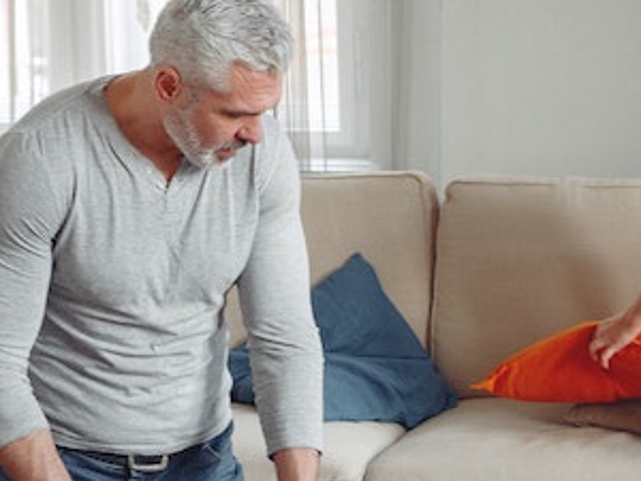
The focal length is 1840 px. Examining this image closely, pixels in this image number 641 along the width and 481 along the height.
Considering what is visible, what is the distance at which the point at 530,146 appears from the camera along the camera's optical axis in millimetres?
4568

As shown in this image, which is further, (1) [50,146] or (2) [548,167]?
(2) [548,167]

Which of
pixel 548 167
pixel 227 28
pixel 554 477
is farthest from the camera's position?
pixel 548 167

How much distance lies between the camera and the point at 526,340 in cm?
387

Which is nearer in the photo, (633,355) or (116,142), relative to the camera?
(116,142)

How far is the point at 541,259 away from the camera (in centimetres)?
389

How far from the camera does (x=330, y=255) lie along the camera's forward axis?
4.02 meters

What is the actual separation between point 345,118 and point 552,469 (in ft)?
5.14

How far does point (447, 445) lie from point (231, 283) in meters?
1.13

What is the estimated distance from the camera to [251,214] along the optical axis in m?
2.40

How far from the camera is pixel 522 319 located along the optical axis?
12.7 feet

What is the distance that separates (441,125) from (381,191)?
2.02ft

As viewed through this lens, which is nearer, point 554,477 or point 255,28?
point 255,28

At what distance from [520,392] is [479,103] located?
1.21m

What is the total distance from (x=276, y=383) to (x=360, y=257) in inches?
62.3

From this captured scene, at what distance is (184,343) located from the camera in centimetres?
242

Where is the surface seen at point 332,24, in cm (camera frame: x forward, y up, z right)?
(457, 53, 3)

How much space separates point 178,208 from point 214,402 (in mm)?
302

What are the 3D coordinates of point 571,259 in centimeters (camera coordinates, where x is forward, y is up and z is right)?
(386, -4, 53)

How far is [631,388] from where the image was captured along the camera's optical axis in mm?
3451

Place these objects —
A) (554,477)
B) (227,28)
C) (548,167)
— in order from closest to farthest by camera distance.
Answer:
(227,28) < (554,477) < (548,167)

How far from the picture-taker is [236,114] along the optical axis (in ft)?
7.28

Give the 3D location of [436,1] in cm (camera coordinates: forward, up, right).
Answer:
(452, 59, 29)
